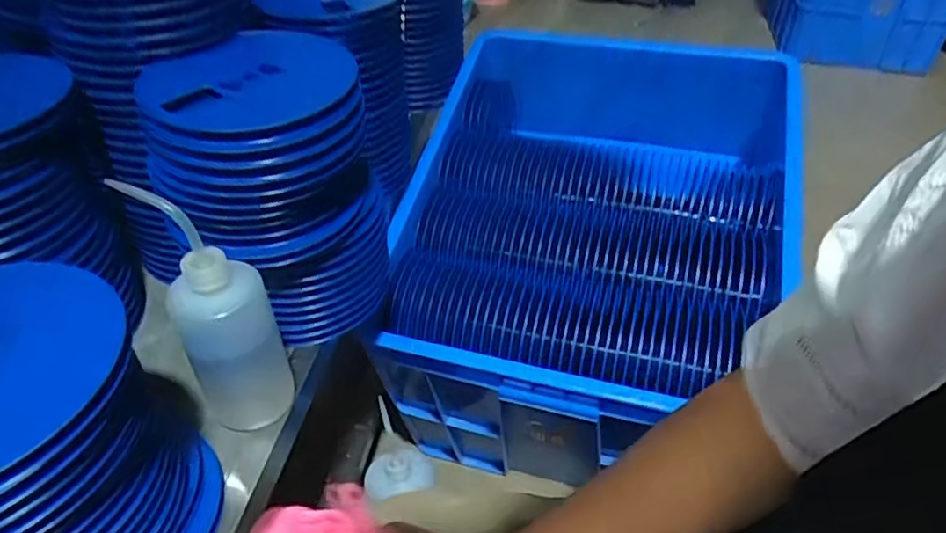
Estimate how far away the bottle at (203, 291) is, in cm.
50.6
